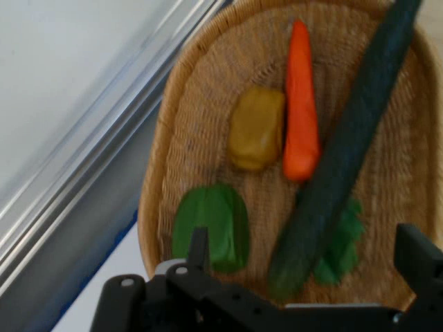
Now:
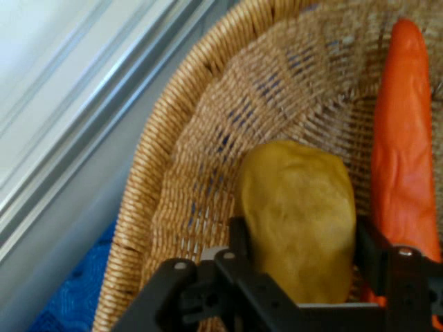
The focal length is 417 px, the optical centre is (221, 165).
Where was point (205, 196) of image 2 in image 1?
[202, 119]
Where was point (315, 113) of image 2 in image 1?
[258, 75]
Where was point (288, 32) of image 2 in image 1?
[238, 33]
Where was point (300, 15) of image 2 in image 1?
[242, 24]
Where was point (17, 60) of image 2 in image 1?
[100, 73]
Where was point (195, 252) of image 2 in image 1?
[198, 144]
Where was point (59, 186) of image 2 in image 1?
[124, 144]
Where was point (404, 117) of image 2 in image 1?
[293, 65]
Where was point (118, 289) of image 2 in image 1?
[160, 143]
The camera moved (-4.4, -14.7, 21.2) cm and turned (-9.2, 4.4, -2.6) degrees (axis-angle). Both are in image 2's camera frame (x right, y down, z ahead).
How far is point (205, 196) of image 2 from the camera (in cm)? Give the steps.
In image 1: (202, 119)
Lens distortion: small
With the camera's turn undone = (202, 119) rotated by (9.2, -4.4, 2.6) degrees = (172, 47)
Disparity in y = 47 - 196 = -149 px
Pixels from centre = 47 - 165 = -118 px
Depth = (focal length × move down - pixels from centre × move ahead) / disparity = (417 × (-14.7) - (-118) × 21.2) / (-149) = (-6129.9 - (-2501.6)) / (-149) = -3628.3 / (-149) = 24.4 cm
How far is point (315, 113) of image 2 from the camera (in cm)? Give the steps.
In image 1: (258, 75)
Lens distortion: small
With the camera's turn undone = (258, 75) rotated by (9.2, -4.4, 2.6) degrees = (233, 3)
Disparity in y = 3 - 113 = -110 px
Pixels from centre = 3 - 165 = -162 px
Depth = (focal length × move down - pixels from centre × move ahead) / disparity = (417 × (-14.7) - (-162) × 21.2) / (-110) = (-6129.9 - (-3434.4)) / (-110) = -2695.5 / (-110) = 24.5 cm
